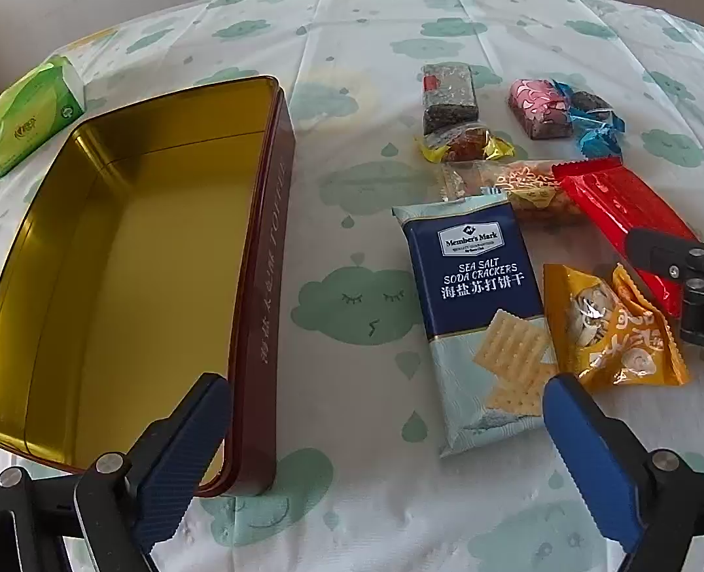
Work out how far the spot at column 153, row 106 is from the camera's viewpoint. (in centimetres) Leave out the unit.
24.3
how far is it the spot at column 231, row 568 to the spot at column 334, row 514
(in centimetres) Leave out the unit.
5.8
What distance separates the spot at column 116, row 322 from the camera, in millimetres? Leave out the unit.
219
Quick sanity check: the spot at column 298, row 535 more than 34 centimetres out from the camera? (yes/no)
No
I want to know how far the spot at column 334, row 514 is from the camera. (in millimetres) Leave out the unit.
157
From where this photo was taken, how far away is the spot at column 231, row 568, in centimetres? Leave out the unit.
14.6
